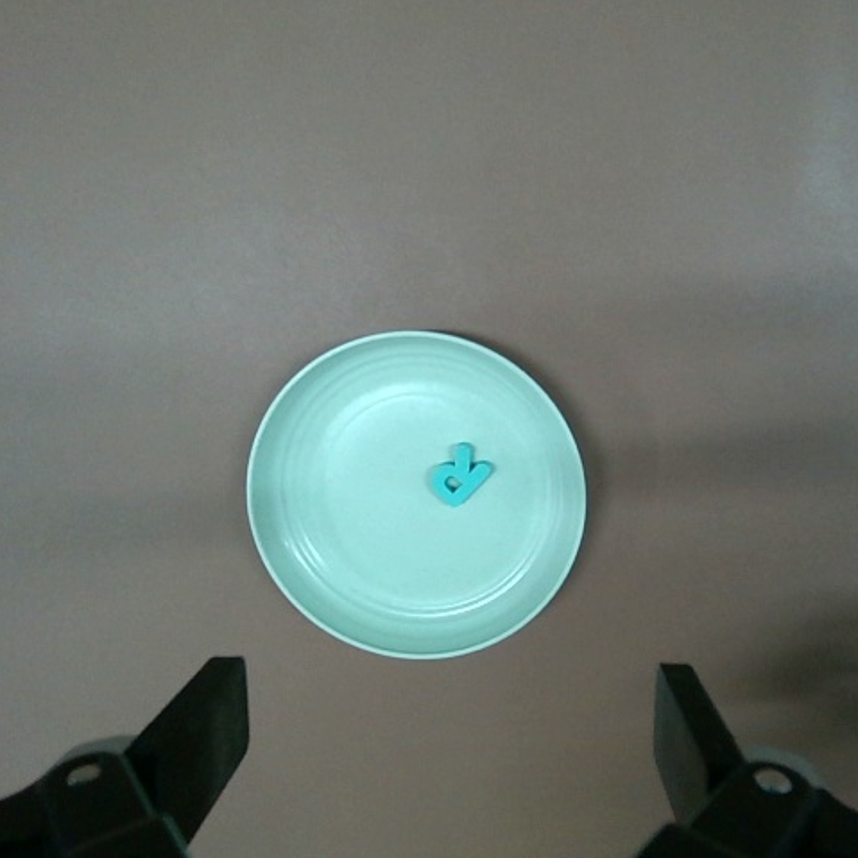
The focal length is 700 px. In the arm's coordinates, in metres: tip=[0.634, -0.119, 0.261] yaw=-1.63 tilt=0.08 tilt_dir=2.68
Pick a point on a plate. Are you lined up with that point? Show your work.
Plate: at (416, 482)
Going straight down, the gripper lands at: (492, 469)
Error right in the image ≈ -0.048 m
Error up in the image ≈ -0.009 m
Image right, in the arm's axes = (cos(yaw), sin(yaw)) = (cos(-1.63), sin(-1.63)) = (-0.059, -0.998)
Image up, in the arm's axes = (-sin(yaw), cos(yaw)) = (0.998, -0.059)
Move = error right × image right + error up × image up = -0.048 × (-0.059, -0.998) + (-0.009) × (0.998, -0.059) = (-0.006, 0.048) m
Goal = tip + move = (0.634, -0.119) + (-0.006, 0.048) = (0.628, -0.071) m
Length of the move = √((-0.006)² + 0.048²) = 0.048 m
Lined up (within 0.02 m)? 0.048 ≥ 0.02, so no
